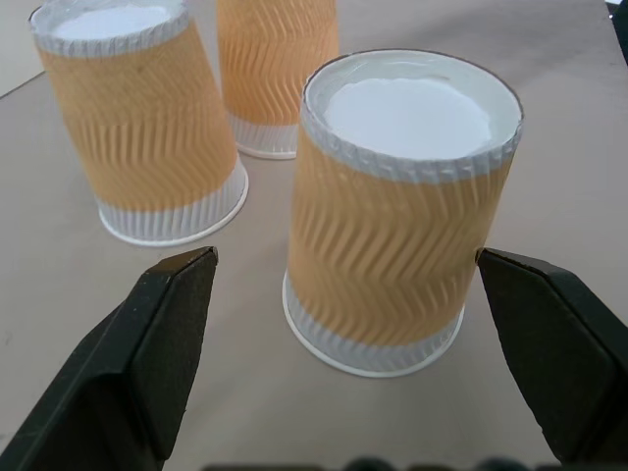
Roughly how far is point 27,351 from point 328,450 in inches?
4.37

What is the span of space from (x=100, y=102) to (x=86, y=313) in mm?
79

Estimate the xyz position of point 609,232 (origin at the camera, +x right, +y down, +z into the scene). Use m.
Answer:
(0.132, -0.002, 0.172)

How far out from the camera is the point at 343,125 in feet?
0.300

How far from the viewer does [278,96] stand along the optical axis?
0.637ft

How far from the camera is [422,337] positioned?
12.3 cm

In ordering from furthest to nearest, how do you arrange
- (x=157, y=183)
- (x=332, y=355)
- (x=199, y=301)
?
(x=157, y=183) → (x=332, y=355) → (x=199, y=301)

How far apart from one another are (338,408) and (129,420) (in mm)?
77

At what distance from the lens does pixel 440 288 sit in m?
0.106

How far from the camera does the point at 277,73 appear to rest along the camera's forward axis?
186 mm

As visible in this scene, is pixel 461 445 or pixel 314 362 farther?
pixel 314 362

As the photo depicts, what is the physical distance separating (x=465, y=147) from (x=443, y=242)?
0.90 inches

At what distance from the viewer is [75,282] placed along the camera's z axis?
6.24 inches

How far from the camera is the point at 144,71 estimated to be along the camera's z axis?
131 millimetres

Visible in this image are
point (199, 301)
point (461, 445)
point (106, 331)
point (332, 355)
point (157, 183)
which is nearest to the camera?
point (106, 331)

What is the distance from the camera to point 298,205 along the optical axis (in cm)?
10.6

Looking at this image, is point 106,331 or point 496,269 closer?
point 106,331

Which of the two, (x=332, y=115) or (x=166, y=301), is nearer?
(x=166, y=301)

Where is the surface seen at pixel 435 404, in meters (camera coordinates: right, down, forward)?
(0.038, 0.054, 0.122)

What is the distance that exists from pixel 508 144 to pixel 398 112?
0.087 ft

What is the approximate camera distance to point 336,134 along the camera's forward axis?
0.085m

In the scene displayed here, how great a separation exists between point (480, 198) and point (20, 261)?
0.183 metres

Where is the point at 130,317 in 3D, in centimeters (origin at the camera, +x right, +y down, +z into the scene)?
(-3.1, 1.4, 6.5)
